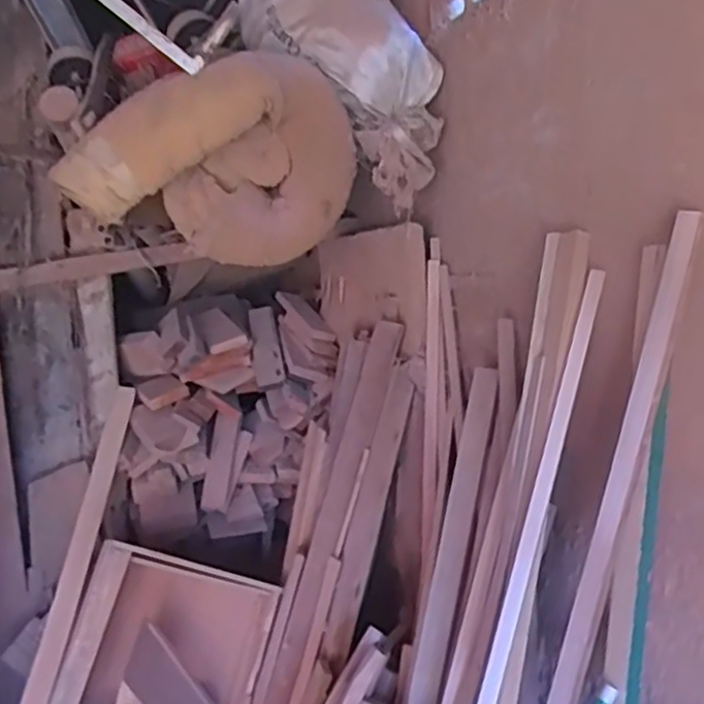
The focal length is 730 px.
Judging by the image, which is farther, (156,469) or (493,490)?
(156,469)

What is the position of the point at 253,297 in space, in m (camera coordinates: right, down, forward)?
(-0.378, -0.208, 2.801)

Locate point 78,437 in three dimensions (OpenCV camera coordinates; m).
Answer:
(-0.770, 0.240, 2.060)

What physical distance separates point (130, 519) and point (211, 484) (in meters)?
0.235

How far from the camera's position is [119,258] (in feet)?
6.583

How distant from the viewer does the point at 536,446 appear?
118.9cm

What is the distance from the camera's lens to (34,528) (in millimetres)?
1975

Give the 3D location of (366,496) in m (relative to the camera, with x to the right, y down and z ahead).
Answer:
(0.034, 0.329, 1.671)

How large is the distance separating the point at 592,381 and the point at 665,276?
28.4 cm

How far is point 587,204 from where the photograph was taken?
1280 mm

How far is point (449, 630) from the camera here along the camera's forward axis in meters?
1.359

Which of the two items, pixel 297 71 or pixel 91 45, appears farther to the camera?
pixel 91 45

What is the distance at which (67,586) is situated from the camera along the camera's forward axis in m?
1.810

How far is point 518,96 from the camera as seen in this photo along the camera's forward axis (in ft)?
4.714

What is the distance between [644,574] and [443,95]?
109.6cm

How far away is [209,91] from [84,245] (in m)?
0.923

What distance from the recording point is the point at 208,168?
1.493 m

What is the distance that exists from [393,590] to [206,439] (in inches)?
26.31

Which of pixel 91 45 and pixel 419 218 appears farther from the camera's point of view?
pixel 91 45

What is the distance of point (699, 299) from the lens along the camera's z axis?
3.311 ft

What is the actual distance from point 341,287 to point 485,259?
603 millimetres

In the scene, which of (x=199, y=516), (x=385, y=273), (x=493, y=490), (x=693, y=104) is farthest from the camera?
(x=199, y=516)

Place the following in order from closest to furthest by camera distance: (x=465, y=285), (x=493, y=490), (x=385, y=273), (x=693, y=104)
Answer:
1. (x=693, y=104)
2. (x=493, y=490)
3. (x=465, y=285)
4. (x=385, y=273)
